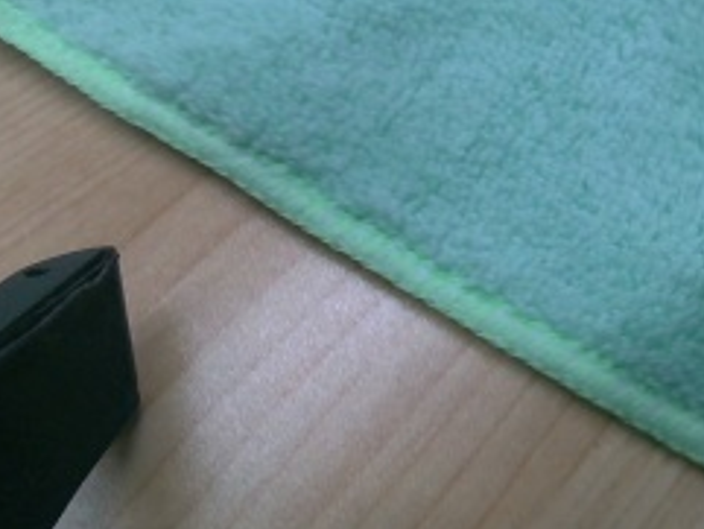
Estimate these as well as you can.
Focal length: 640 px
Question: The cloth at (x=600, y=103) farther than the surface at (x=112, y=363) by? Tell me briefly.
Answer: Looks like 2.2 centimetres.

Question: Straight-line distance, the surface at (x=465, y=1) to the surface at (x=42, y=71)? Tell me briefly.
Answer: Roughly 8.0 centimetres.

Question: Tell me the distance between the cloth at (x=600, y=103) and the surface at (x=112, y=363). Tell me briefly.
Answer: Somewhere around 8.4 centimetres.

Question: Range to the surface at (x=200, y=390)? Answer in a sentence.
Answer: The camera is 10.0 centimetres from the surface at (x=200, y=390).

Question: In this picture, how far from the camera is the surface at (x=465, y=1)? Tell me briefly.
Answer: About 11.2 centimetres.

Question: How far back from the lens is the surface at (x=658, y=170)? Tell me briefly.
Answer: Around 9.8 centimetres.

